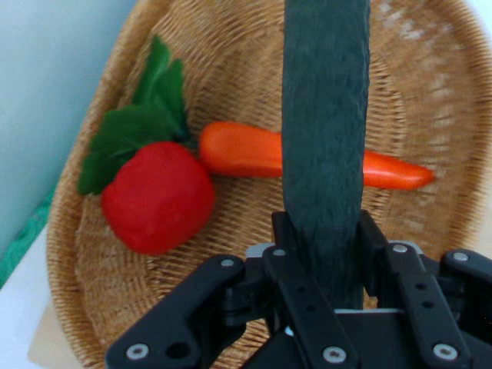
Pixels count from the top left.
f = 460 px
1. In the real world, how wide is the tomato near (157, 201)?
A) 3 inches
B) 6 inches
A
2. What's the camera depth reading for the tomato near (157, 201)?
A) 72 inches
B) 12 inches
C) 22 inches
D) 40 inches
B
